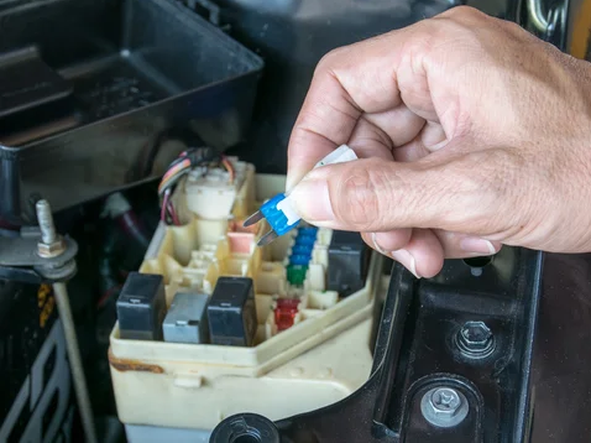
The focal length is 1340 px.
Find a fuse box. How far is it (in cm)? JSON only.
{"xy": [240, 317], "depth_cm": 54.7}
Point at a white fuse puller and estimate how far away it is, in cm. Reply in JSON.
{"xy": [284, 207], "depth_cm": 53.0}
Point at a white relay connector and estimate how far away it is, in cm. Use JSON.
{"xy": [215, 189], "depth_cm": 62.4}
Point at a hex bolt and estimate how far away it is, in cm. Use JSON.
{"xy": [48, 232], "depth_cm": 56.6}
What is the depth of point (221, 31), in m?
0.64
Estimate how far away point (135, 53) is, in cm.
69.3
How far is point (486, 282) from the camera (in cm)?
54.3
